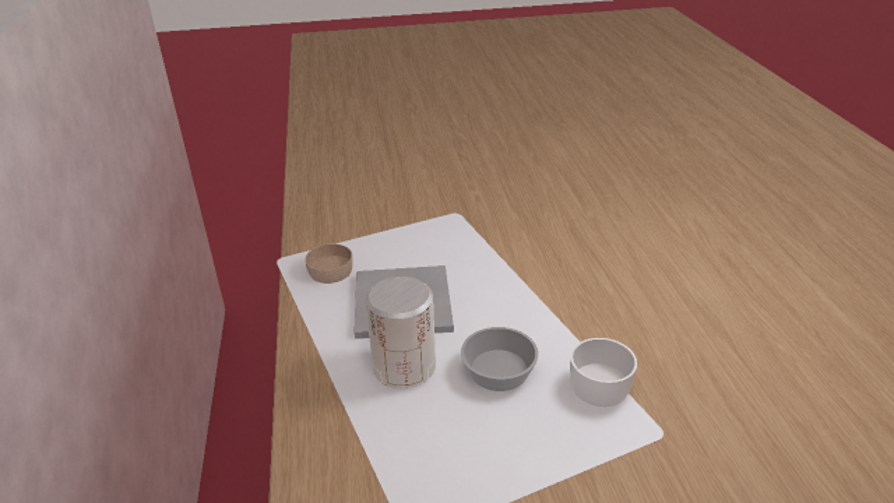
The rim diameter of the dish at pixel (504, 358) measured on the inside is 82 mm.
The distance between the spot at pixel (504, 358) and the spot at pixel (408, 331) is 144 mm.
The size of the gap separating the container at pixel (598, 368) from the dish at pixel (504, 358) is 36 mm.
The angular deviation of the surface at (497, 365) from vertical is 90 deg.
